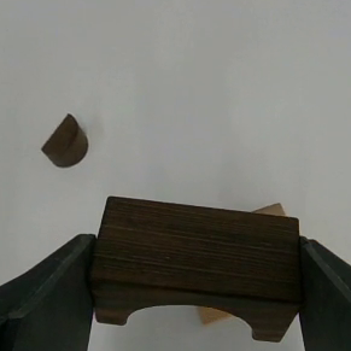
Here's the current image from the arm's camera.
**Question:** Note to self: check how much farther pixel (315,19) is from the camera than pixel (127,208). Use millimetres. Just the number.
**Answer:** 267

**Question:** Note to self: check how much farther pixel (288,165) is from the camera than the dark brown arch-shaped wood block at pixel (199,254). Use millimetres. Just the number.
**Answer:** 223

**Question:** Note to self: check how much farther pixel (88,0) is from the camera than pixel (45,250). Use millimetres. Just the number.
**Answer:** 93

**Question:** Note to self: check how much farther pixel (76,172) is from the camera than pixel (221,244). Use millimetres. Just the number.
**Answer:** 239

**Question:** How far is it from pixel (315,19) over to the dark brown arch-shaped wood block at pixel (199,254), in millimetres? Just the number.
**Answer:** 337

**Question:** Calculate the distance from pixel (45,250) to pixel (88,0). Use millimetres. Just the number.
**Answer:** 236

